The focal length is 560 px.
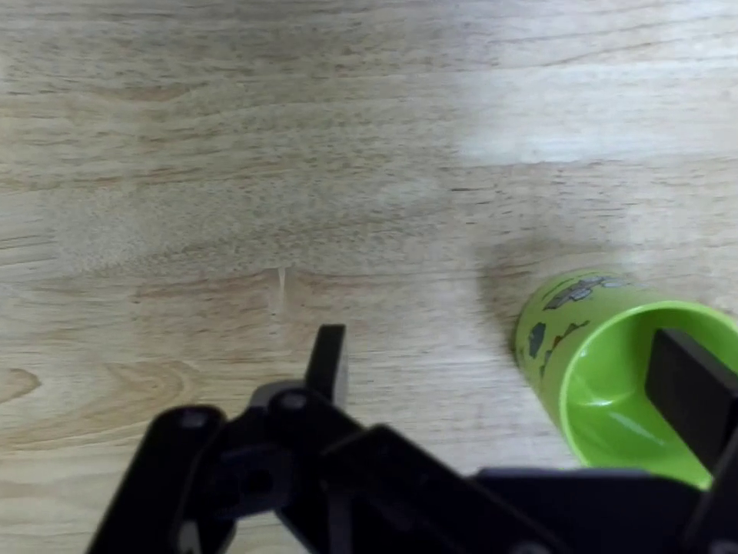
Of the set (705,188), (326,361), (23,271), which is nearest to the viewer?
(326,361)

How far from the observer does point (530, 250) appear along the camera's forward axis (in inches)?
12.20

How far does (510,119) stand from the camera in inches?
11.83

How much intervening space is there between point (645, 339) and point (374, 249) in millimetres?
154

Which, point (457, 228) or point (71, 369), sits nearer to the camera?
point (457, 228)

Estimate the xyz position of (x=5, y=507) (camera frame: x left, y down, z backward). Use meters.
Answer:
(0.220, 0.140, -0.353)

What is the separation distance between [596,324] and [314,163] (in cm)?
16.9

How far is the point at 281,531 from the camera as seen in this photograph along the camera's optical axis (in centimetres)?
34.5

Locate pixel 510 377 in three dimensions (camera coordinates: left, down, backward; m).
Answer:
(-0.082, 0.058, -0.321)

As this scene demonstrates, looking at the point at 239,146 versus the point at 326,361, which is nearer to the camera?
the point at 326,361

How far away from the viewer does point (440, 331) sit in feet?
1.05

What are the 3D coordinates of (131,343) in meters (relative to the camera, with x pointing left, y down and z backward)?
(0.136, 0.038, -0.331)

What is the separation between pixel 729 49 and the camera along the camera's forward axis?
0.29 meters

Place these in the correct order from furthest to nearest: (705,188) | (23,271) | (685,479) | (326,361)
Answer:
(23,271) > (705,188) > (685,479) > (326,361)

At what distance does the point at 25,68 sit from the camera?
1.022ft

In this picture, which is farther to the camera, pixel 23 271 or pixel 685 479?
pixel 23 271

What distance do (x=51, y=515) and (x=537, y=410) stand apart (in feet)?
0.98

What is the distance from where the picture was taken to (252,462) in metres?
0.11

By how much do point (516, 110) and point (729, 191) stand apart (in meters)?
0.12

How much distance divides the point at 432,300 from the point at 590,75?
147 mm

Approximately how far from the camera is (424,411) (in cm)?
32.7

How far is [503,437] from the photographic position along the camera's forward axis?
0.33 m

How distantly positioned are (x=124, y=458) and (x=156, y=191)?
16.0 cm
